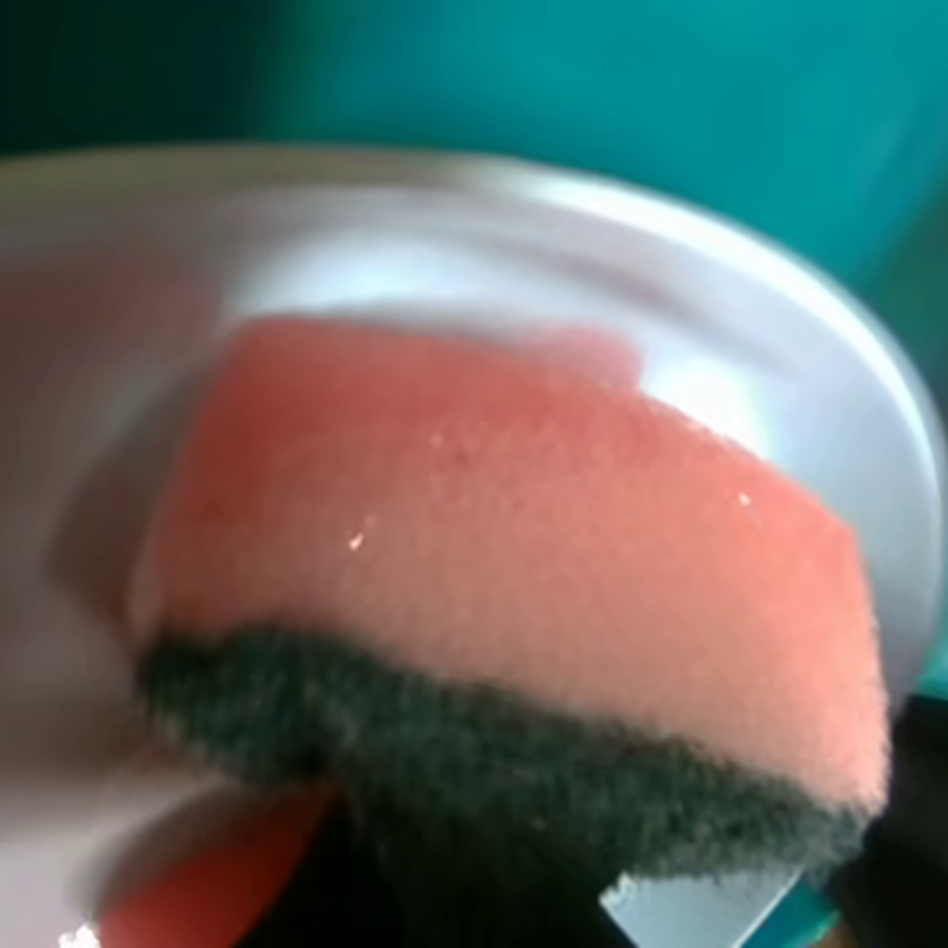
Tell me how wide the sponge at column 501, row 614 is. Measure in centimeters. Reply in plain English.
Width-wise, the sponge at column 501, row 614 comes in at 4.9 cm.
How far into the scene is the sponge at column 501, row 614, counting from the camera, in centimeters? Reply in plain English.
The z-distance from the camera to the sponge at column 501, row 614 is 7.4 cm.
